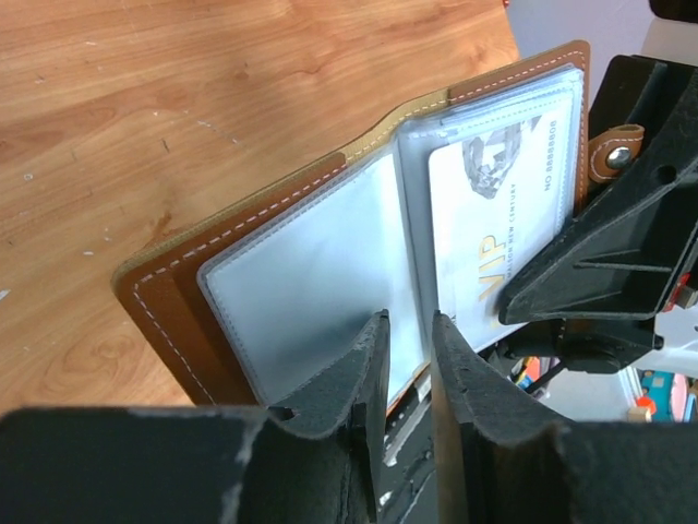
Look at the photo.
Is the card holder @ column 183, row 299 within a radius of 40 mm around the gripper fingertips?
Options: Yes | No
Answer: No
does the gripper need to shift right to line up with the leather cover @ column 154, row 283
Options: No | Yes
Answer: No
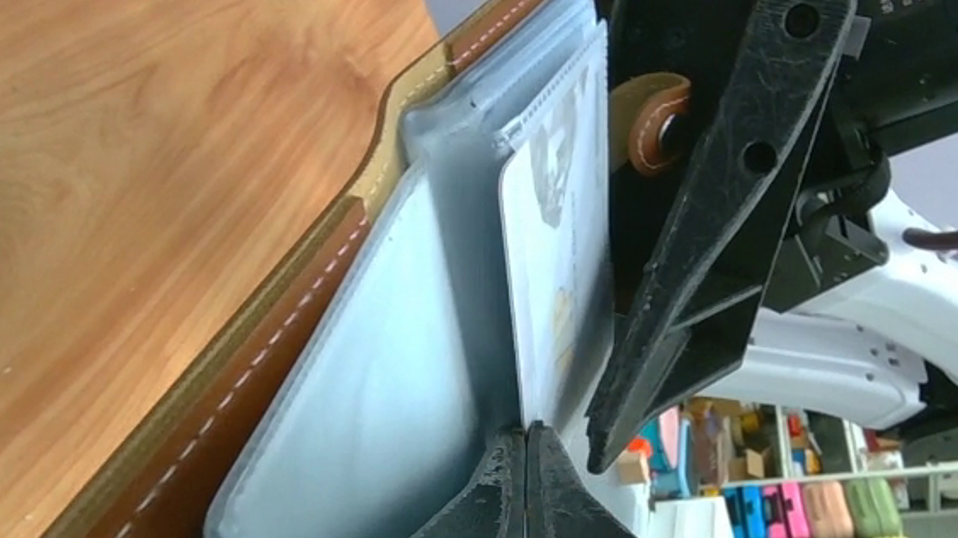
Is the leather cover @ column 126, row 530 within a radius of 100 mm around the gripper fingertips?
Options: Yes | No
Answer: Yes
